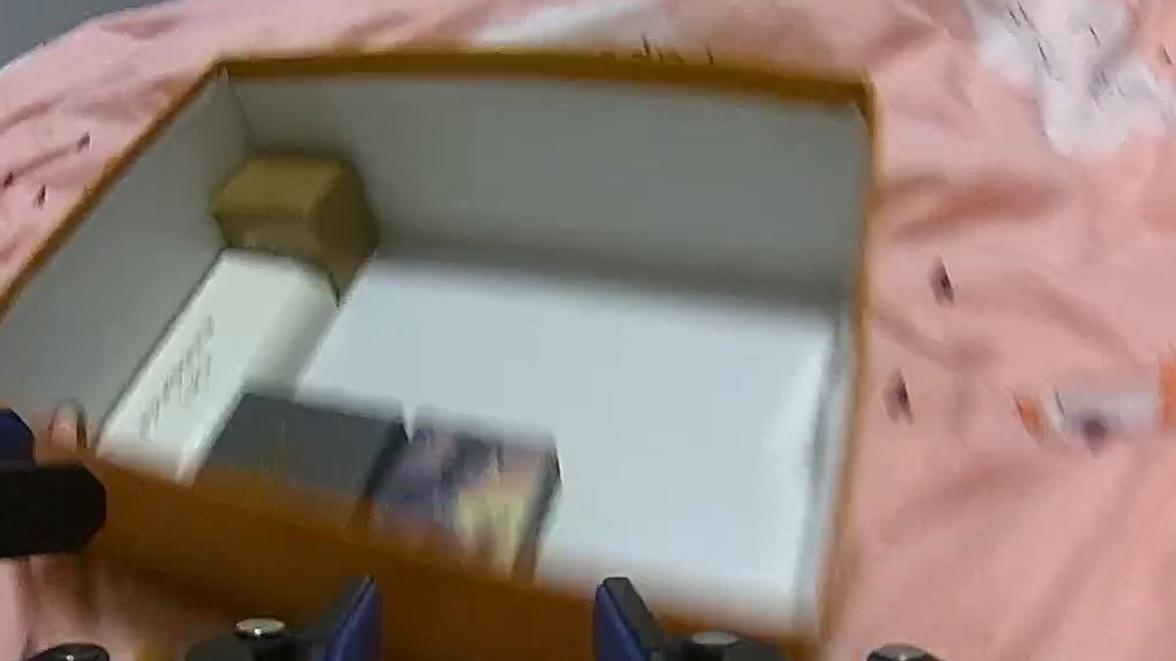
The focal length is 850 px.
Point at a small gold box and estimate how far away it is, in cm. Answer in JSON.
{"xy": [297, 210], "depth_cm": 37.6}
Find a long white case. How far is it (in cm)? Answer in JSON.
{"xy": [232, 358], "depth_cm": 36.6}
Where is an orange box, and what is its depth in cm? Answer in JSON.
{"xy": [323, 552], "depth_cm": 19.5}
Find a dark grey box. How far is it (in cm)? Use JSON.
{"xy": [306, 443], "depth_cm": 32.3}
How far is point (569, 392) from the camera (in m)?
0.356
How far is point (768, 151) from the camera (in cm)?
31.5
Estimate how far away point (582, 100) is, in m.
0.331
